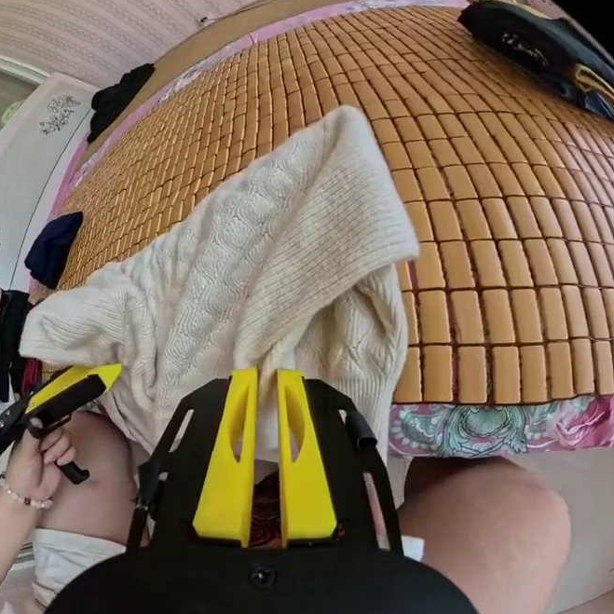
The camera's distance to the spot at pixel [484, 262] is greater than its distance to the spot at pixel [318, 481] by 0.139 m.
The camera's distance to the spot at pixel [153, 206] is greater than its distance to the spot at pixel [484, 443] by 0.241 m.
The camera's distance to the spot at pixel [444, 238] is greater than its distance to the spot at pixel [402, 578] by 0.184 m.
